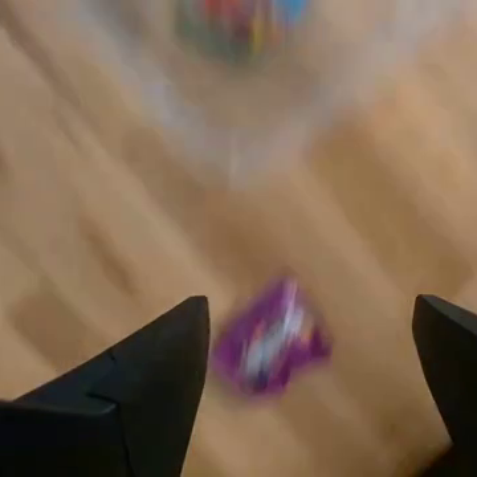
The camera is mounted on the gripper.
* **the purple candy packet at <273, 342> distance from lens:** 34.2 cm
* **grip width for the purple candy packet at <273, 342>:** 8.7 cm
